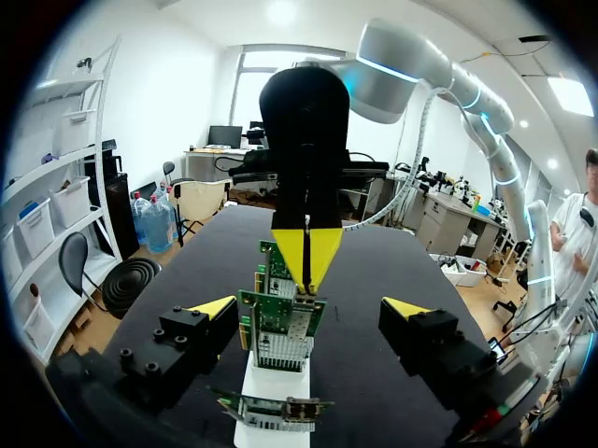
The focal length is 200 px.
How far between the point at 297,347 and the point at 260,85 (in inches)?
135.89

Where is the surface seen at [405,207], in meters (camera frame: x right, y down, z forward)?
(1.279, -0.270, 2.338)

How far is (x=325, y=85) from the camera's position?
0.109 m

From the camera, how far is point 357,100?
0.232m

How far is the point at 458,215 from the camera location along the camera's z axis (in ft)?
5.000

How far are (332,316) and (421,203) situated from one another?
2169 millimetres

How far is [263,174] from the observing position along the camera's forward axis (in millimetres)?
163

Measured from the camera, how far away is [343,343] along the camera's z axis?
25.6 centimetres

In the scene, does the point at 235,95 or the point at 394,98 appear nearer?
the point at 394,98

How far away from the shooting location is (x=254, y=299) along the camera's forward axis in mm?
135

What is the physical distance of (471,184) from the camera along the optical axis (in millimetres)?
2296

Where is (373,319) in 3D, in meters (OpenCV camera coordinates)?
(0.114, 0.160, 0.305)

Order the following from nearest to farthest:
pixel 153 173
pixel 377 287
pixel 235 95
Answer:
pixel 377 287 → pixel 153 173 → pixel 235 95

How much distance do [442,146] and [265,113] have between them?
3428 mm

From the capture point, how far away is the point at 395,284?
400 mm

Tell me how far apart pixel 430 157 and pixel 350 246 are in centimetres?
297.9

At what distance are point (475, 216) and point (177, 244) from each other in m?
3.003

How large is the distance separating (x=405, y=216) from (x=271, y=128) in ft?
8.425

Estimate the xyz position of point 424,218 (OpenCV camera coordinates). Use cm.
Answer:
(126.5, -10.2, 186.7)

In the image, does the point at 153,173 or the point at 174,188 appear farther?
the point at 153,173

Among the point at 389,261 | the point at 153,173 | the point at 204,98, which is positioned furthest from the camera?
the point at 204,98

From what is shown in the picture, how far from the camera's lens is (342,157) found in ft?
0.522

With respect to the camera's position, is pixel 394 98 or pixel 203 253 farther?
pixel 203 253
